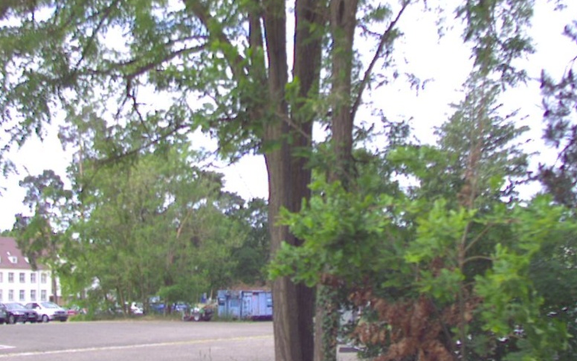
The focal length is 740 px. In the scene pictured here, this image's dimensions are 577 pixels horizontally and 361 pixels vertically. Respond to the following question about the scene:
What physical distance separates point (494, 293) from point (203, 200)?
127ft

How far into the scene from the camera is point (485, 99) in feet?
14.6

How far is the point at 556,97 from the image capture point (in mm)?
7373

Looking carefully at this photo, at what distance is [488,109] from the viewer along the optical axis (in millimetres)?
4489

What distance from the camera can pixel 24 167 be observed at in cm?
636

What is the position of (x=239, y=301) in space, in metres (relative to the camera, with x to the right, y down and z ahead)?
(-2.81, 6.66, 41.65)

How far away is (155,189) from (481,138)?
39.5 metres

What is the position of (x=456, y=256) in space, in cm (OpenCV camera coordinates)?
(92, 42, 421)

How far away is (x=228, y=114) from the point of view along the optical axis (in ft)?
14.4

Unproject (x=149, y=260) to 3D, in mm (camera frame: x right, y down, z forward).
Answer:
(-7701, 4258, 40334)

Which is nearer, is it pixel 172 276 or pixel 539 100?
pixel 539 100

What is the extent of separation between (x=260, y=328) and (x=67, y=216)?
2949 centimetres

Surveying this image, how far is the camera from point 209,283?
44316 millimetres

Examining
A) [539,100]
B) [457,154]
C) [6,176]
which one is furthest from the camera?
[539,100]

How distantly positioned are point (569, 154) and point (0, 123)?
5311 millimetres

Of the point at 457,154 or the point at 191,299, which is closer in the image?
the point at 457,154

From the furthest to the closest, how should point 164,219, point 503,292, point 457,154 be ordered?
1. point 164,219
2. point 457,154
3. point 503,292

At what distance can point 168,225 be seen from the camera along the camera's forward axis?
41.8m

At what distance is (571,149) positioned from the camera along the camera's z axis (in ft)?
25.4

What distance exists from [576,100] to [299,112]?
3922mm

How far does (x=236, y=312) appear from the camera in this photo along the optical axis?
1647 inches

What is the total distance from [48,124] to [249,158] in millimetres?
5687
